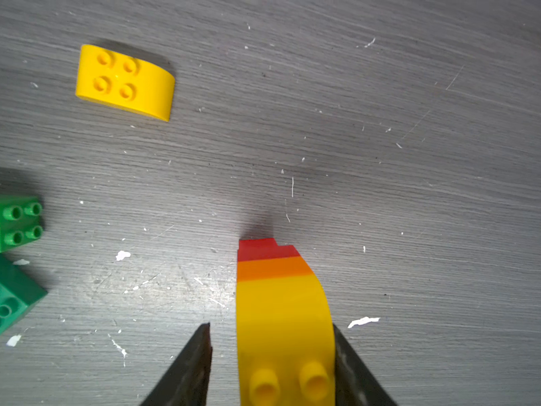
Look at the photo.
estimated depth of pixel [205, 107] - 0.18 m
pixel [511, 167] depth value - 0.23 m
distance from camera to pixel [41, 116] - 0.17 m
